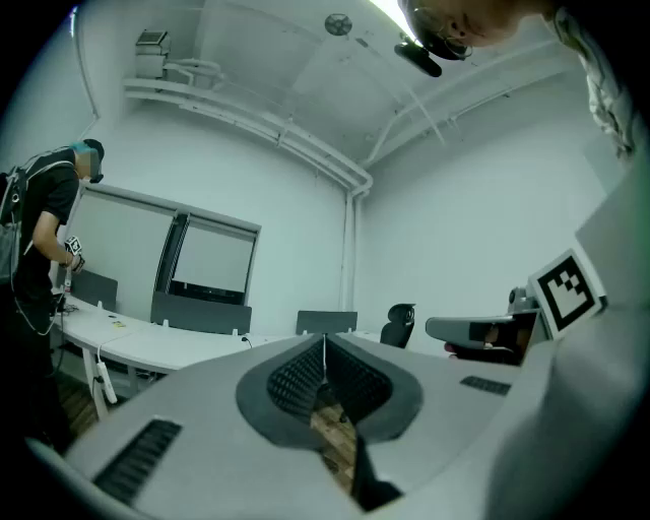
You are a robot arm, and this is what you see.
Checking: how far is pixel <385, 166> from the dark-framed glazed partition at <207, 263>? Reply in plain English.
That's roughly 270 centimetres.
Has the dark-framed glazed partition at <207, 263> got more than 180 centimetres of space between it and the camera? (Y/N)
N
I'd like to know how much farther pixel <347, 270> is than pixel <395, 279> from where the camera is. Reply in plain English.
Pixel <347, 270> sits 26 centimetres further back.
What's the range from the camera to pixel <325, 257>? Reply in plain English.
Looks like 183 centimetres.
